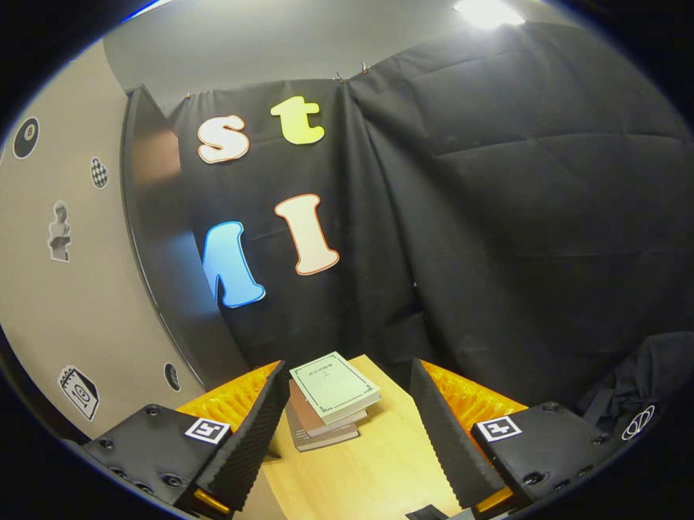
What's the straight distance from the surface at (193, 159) over to the surface at (364, 107)? Roughly is fine. Reply in plain English. distance from the surface at (193, 159) to the surface at (364, 107) is roughly 329 mm
Can you tell if the surface at (495, 252) is more than 500 mm away from the camera? no
Need the farther of the surface at (301, 357) and the surface at (381, 450) from the camera. Reply in plain English. In this photo, of the surface at (301, 357) and the surface at (381, 450), the more distant one is the surface at (301, 357).
What's the distance from my viewpoint to the surface at (193, 159)? Roughly is fine. Reply in plain English. The z-distance from the camera to the surface at (193, 159) is 324 mm.
At what distance from the camera does the surface at (364, 107) appear? Roughly is fine. Reply in plain English. The camera sees the surface at (364, 107) at a depth of 399 mm.
Could you estimate how far the surface at (267, 304) is from the camera? Roughly is fine. Reply in plain English. The image puts the surface at (267, 304) at a depth of 385 mm.
Tell me the distance from the viewpoint to the surface at (333, 392). Roughly is fine. Reply in plain English. Looking through the camera, the surface at (333, 392) is about 256 mm away.
